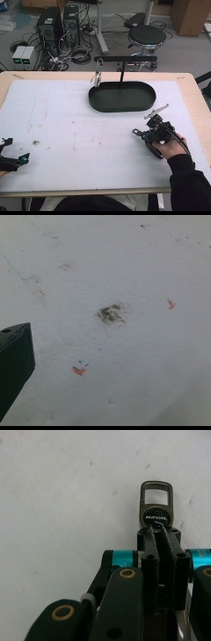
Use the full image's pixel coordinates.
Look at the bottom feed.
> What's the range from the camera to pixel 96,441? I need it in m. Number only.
0.155
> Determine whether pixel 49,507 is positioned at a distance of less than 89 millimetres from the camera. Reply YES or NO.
NO
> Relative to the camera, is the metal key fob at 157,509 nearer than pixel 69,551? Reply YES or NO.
YES
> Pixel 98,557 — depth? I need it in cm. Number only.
13.6
